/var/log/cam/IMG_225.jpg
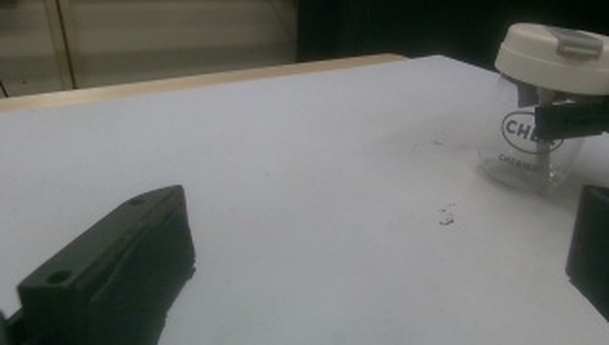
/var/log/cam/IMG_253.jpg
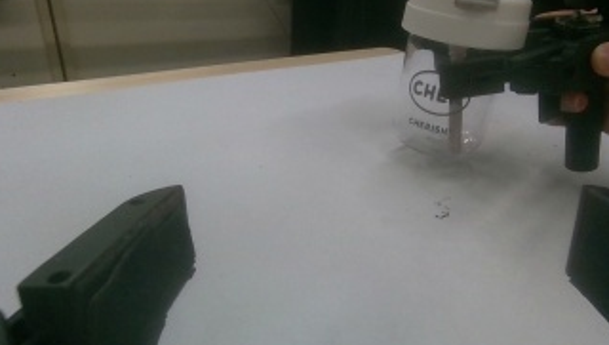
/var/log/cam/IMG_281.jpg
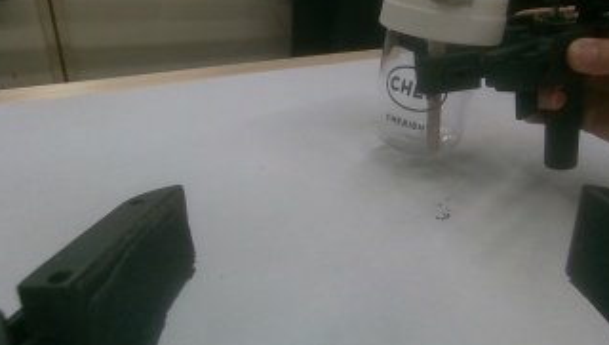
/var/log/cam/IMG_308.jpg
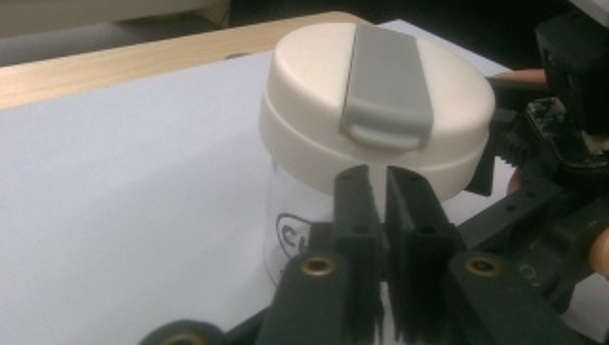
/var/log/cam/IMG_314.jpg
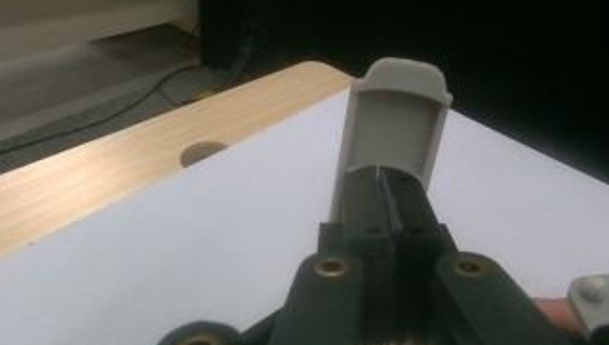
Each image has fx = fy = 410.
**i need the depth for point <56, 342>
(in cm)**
23.1

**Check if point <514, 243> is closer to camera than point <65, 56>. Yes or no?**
Yes.

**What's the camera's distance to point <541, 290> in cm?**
28.6

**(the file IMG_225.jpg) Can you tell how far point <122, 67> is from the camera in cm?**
150.3

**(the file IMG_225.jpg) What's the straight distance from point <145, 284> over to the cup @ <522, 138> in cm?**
29.0

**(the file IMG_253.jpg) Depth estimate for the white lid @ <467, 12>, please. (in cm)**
24.7

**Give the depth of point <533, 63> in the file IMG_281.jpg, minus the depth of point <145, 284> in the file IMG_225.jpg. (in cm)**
15.1

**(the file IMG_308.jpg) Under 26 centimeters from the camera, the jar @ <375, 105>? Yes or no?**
Yes.

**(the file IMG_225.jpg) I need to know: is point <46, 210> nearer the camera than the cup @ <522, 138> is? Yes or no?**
Yes.

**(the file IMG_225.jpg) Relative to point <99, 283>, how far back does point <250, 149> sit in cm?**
27.4

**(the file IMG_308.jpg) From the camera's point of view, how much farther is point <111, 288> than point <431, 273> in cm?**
12.1

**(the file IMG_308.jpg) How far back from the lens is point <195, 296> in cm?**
19.7

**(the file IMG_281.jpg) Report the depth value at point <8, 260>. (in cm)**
20.6

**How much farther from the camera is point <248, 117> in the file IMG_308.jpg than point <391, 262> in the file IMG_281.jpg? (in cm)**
9.9

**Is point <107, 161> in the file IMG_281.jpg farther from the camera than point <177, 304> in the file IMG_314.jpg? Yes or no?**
Yes.

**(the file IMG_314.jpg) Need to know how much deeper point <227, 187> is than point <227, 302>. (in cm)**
7.6

